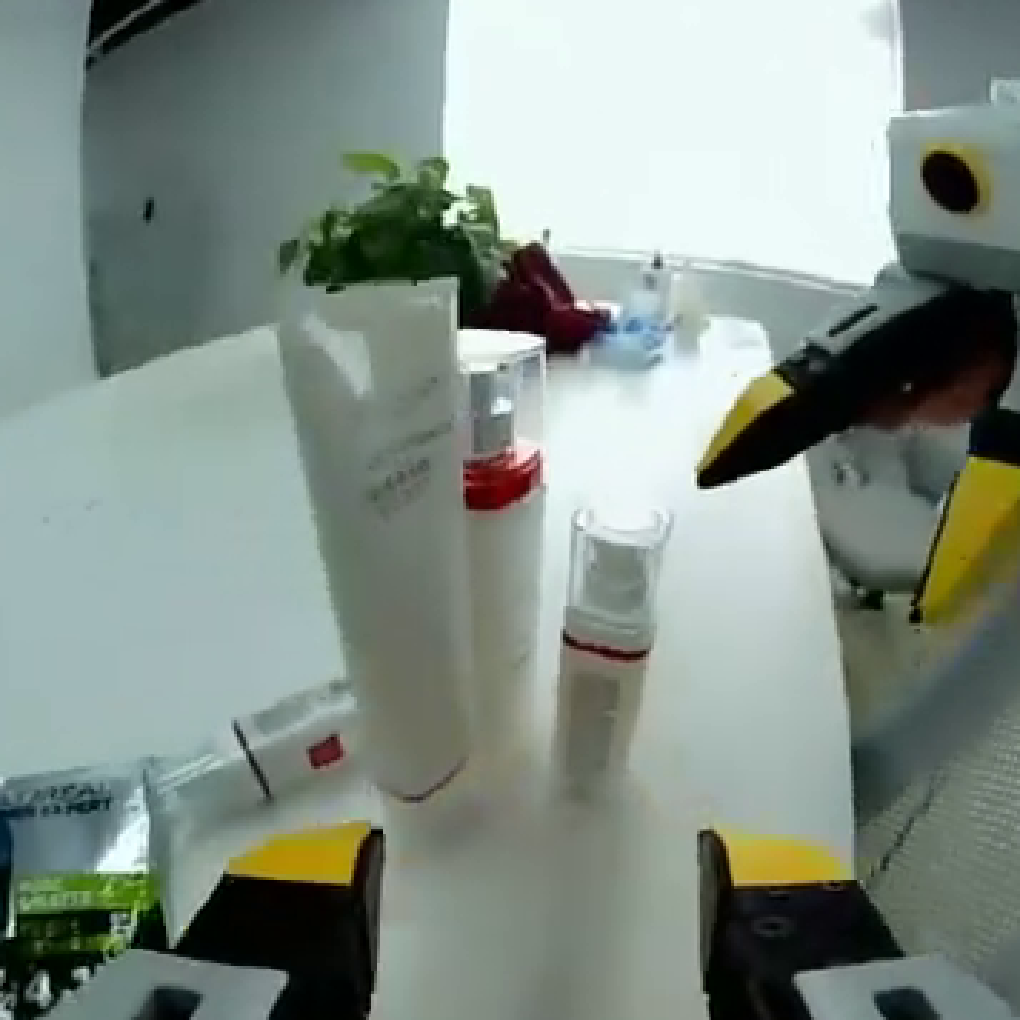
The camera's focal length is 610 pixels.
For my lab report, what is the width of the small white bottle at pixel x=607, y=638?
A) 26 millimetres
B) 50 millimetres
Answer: A
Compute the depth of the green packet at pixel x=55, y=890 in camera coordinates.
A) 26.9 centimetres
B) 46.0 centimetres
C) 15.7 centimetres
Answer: C
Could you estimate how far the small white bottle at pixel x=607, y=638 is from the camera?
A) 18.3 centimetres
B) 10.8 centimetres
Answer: A
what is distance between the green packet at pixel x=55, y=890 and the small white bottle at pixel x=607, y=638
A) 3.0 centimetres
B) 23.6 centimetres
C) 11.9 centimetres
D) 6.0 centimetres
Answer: B
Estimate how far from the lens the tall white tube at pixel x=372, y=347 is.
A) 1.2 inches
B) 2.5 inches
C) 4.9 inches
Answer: C
